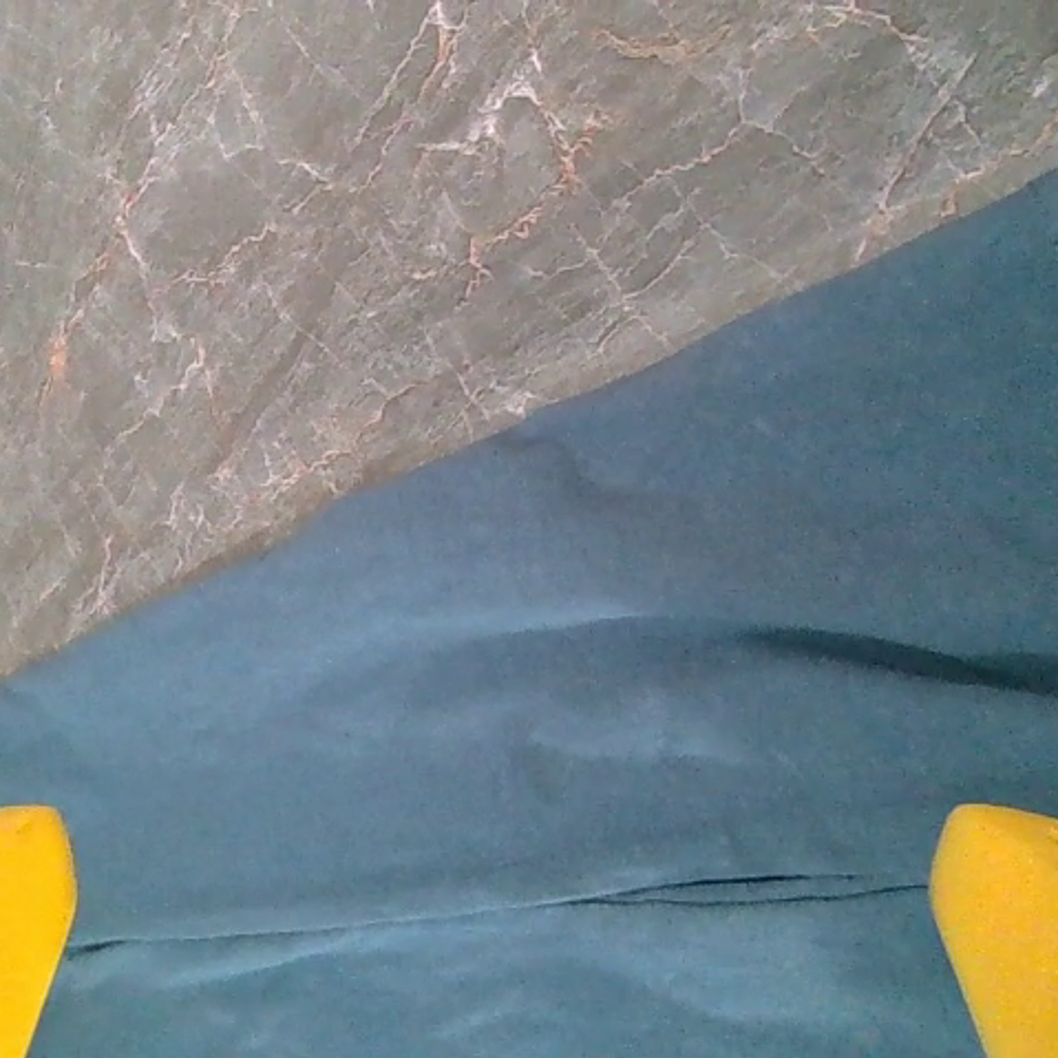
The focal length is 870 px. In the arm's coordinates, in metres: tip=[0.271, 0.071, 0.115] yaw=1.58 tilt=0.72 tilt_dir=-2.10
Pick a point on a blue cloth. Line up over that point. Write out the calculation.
Blue cloth: at (575, 752)
Going straight down, the gripper lands at: (799, 654)
Error right in the image ≈ -0.052 m
Error up in the image ≈ -0.032 m
Image right, in the arm's axes = (cos(yaw), sin(yaw)) = (cos(1.58), sin(1.58)) = (-0.009, 1.000)
Image up, in the arm's axes = (-sin(yaw), cos(yaw)) = (-1.000, -0.009)
Move = error right × image right + error up × image up = -0.052 × (-0.009, 1.000) + (-0.032) × (-1.000, -0.009) = (0.032, -0.052) m
Goal = tip + move = (0.271, 0.071) + (0.032, -0.052) = (0.303, 0.019) m
Length of the move = √(0.032² + (-0.052)²) = 0.061 m
Lined up before moving (within 0.02 m)? 0.061 ≥ 0.02, so no
